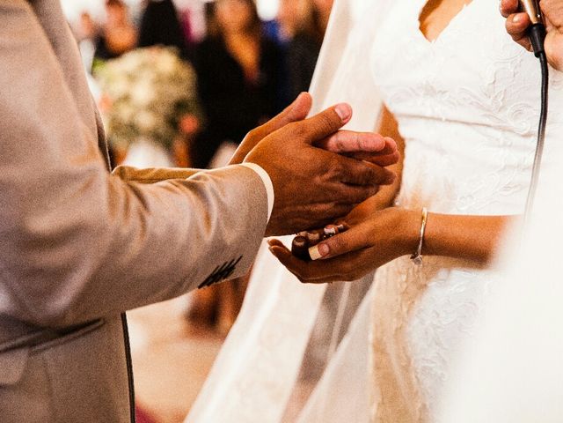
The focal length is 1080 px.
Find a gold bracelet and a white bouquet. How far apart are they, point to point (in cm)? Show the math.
Gold bracelet: at (419, 250), depth ≈ 135.4 cm
White bouquet: at (146, 96), depth ≈ 342.6 cm
Gap across the image ≈ 72.8 cm
Depth gap = 342.6 − 135.4 = 207.2 cm
Total distance = √(gap across the image² + depth gap²) = √(72.8² + 207.2²) = 219.6 cm
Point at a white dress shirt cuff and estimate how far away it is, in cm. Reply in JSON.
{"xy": [266, 185], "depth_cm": 118.1}
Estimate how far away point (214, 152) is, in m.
3.717
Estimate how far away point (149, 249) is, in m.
1.069
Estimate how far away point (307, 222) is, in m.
1.300
